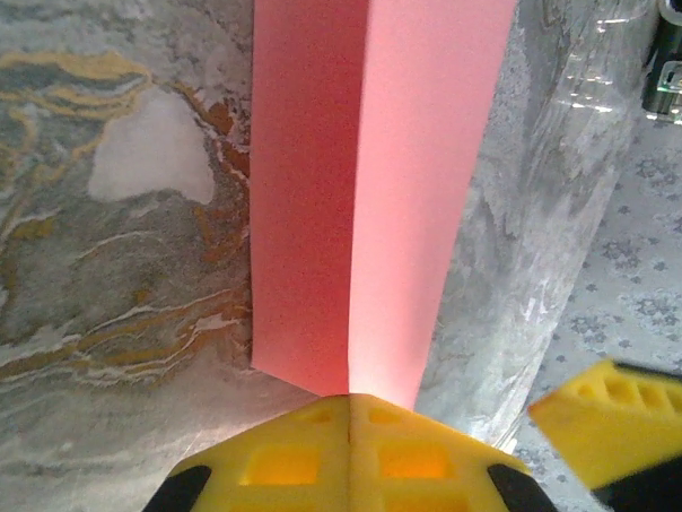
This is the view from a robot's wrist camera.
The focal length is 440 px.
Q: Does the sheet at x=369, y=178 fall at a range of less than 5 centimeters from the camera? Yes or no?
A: no
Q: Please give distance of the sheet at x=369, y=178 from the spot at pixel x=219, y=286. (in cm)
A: 3.7 centimeters
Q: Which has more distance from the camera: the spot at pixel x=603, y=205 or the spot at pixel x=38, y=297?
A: the spot at pixel x=603, y=205
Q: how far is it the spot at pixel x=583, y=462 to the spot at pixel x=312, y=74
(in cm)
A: 18.1 centimeters
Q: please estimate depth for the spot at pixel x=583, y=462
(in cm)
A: 17.4 centimeters
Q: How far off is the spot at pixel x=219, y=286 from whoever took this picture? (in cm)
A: 8.9 centimeters
